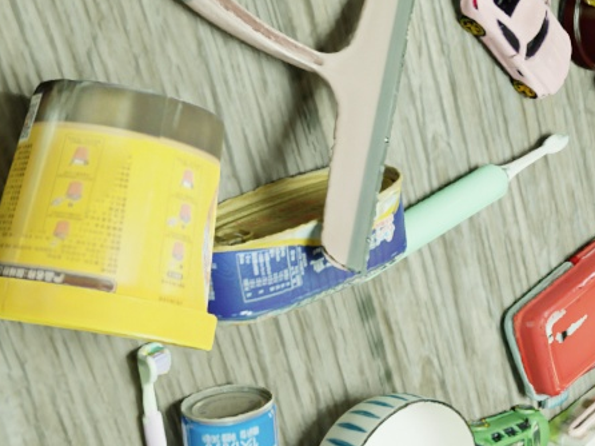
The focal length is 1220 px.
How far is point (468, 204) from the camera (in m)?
0.82
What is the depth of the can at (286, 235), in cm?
70.5
